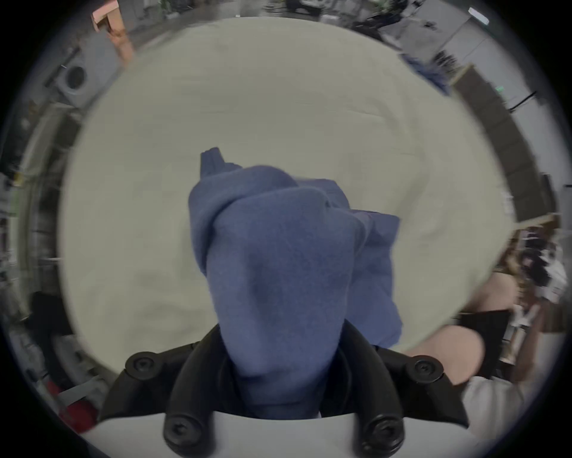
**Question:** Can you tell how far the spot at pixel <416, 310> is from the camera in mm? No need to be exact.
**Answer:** 178 mm

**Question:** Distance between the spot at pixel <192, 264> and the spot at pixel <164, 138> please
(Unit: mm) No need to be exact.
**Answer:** 194 mm

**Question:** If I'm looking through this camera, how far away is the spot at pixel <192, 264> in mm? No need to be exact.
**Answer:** 167 mm

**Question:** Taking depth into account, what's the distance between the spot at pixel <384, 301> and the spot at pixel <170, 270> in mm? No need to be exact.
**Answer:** 260 mm

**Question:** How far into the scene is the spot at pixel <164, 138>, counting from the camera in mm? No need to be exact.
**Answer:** 187 mm

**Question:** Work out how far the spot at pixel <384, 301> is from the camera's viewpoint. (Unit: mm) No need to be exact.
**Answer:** 175 mm

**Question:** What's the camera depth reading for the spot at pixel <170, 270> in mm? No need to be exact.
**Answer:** 164 mm

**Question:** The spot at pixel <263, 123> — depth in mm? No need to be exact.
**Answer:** 203 mm

